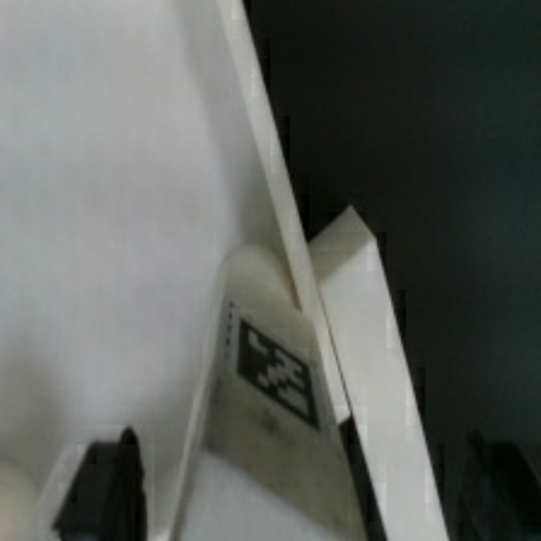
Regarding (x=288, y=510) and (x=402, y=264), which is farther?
(x=402, y=264)

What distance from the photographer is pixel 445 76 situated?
0.147 meters

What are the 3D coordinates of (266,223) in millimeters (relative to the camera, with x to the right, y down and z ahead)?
(-3, -9, 147)

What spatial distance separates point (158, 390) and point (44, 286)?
0.156ft

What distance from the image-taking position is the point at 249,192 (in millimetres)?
145

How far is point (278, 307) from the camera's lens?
11.8cm

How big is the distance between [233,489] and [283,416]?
0.020 m

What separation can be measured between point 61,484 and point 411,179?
0.431 ft

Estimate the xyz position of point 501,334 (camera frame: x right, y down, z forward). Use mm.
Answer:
(98, 17, 166)

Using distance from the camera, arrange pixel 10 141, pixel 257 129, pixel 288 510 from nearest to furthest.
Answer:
pixel 288 510 → pixel 257 129 → pixel 10 141

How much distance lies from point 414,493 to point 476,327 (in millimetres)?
54

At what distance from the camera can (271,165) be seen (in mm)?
117

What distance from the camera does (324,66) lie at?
14.3 cm

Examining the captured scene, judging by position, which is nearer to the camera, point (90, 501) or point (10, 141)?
point (90, 501)

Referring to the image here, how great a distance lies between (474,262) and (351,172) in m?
0.058

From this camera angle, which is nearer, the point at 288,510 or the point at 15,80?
the point at 288,510

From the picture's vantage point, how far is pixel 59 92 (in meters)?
0.134

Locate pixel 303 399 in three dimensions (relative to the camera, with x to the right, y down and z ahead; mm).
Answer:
(7, 17, 87)

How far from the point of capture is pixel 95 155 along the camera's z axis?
0.139 metres

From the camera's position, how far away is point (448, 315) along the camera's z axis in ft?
0.533

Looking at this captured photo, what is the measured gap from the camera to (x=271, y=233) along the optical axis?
0.148 meters

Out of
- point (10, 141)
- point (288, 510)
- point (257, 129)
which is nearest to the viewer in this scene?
point (288, 510)
